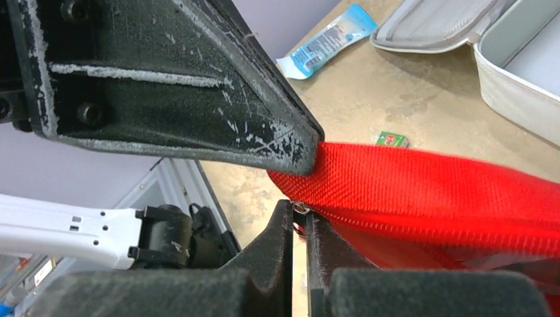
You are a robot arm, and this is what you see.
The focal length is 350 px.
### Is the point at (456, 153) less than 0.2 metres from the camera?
no

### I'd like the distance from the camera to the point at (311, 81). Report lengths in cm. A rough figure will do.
60 centimetres

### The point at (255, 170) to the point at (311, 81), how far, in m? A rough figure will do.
0.18 metres

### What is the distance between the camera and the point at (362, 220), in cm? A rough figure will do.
10 centimetres

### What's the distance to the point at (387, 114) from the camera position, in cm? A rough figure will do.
49 centimetres

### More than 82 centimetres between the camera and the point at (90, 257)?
no

